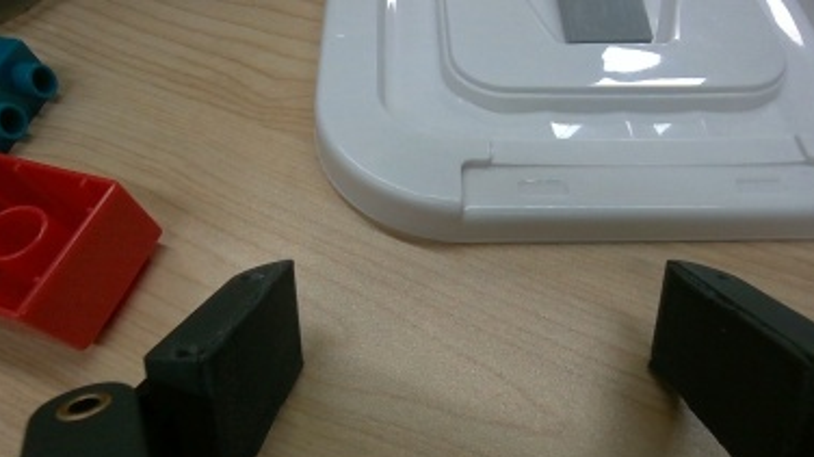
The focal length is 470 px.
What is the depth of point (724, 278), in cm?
7.9
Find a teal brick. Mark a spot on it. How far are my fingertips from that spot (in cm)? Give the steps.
Where the fingertips would meet: at (475, 287), depth: about 11.2 cm
Teal brick: at (7, 92), depth: about 12.9 cm
Ahead = object depth - fingertip depth = 12.9 - 11.2 = 1.7 cm
Right of the fingertips: about -12.7 cm
Down from the fingertips: about -5.3 cm
Total distance = sqrt(ahead^2 + right^2 + down^2) = sqrt(1.7^2 + (-12.7)^2 + (-5.3)^2) = 13.9 cm
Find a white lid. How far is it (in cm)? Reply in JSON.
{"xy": [598, 139], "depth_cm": 11.9}
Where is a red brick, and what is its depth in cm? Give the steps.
Position in the image: (50, 245)
Edge pixels: (41, 331), (77, 172)
Apparent size = sqrt((77 - 41)^2 + (331 - 172)^2) = 163 px
True size: about 3.3 cm
Distance = focal length * true size / apparent size = 470 * 3.3 / 163 = 9.5 cm
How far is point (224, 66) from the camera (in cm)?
14.8
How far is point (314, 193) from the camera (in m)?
0.123
